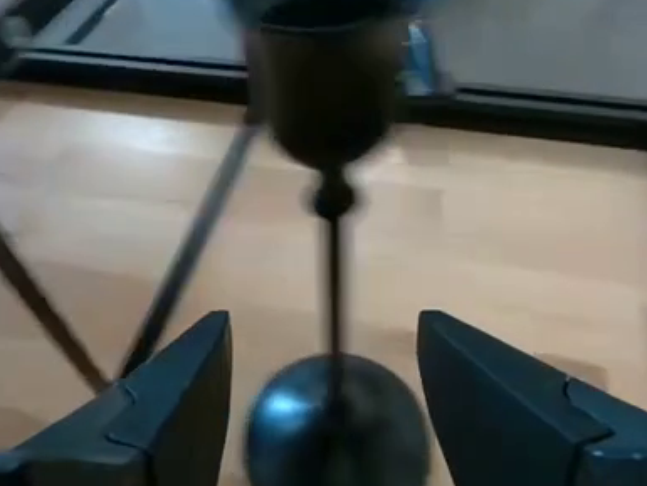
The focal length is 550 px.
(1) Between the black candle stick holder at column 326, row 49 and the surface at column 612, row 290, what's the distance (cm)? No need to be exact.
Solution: 22 cm.
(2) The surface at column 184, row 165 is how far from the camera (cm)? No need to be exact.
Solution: 31 cm.
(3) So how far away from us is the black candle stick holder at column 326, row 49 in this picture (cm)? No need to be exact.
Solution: 7 cm.
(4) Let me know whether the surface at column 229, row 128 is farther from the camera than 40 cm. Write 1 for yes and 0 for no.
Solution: 0
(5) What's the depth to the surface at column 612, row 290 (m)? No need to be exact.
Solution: 0.25 m.
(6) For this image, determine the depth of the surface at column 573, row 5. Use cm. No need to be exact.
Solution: 220 cm.
